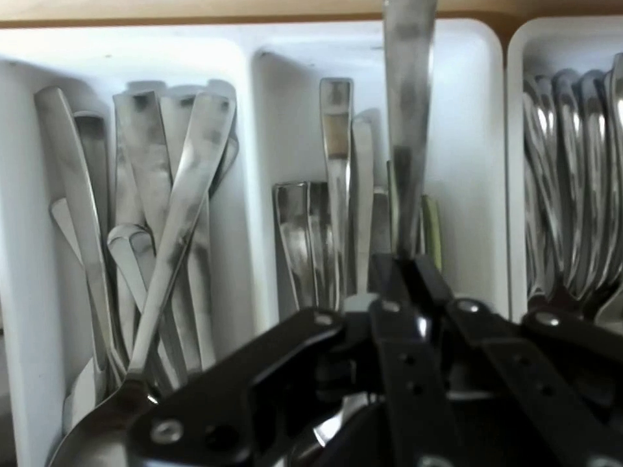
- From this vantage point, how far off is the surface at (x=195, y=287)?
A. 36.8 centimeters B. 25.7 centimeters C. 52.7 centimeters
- B
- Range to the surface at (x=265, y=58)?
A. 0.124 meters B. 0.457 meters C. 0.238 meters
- C
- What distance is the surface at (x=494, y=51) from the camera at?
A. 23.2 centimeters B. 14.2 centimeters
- A
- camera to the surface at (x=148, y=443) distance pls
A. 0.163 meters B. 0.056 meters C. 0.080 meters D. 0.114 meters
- C
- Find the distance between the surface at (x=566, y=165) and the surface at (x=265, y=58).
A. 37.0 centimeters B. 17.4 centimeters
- B
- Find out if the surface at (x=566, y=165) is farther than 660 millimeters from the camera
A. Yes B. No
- B
